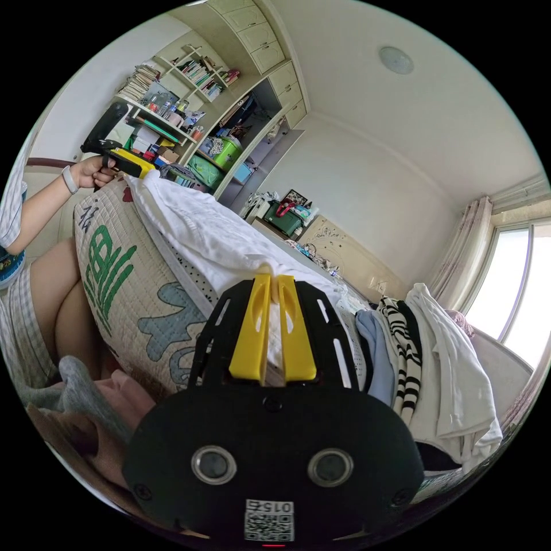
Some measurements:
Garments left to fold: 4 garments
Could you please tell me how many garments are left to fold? There are 4 garments left to fold.
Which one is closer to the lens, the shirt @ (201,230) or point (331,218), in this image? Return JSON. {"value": "shirt @ (201,230)"}
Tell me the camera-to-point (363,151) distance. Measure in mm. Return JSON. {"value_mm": 2185}
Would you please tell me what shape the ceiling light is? It is round.
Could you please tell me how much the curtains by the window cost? Sorry, I can't tell from the photo.
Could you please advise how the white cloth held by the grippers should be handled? Gently, keeping it off the floor.
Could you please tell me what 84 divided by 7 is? 84 divided by 7 is 12.
